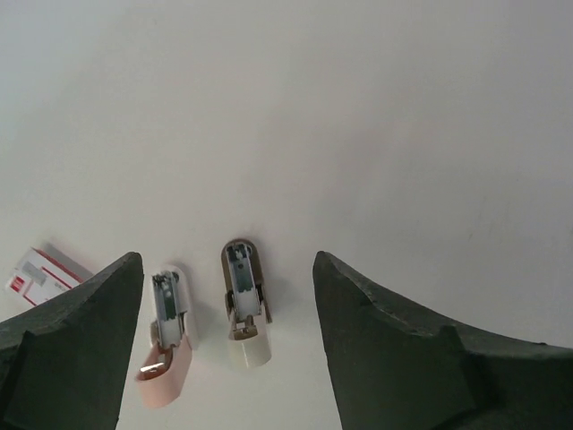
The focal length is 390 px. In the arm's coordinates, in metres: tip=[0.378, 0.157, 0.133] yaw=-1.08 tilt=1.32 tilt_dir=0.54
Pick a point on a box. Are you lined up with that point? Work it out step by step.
Box: at (43, 279)
Spot straight below the gripper: (261, 310)
Offset right in the picture ~ -0.166 m
Offset up in the picture ~ 0.030 m
Picture right, in the arm's axes = (cos(yaw), sin(yaw)) = (cos(-1.08), sin(-1.08)) = (0.471, -0.882)
Picture up, in the arm's axes = (-sin(yaw), cos(yaw)) = (0.882, 0.471)
Move = offset right * picture right + offset up * picture up = -0.166 * (0.471, -0.882) + 0.030 * (0.882, 0.471) = (-0.052, 0.161) m
Target = tip + move = (0.378, 0.157) + (-0.052, 0.161) = (0.326, 0.318) m
Distance to move = sqrt((-0.052)**2 + 0.161**2) = 0.169 m
Lined up (within 0.02 m)? 0.169 >= 0.02, so no
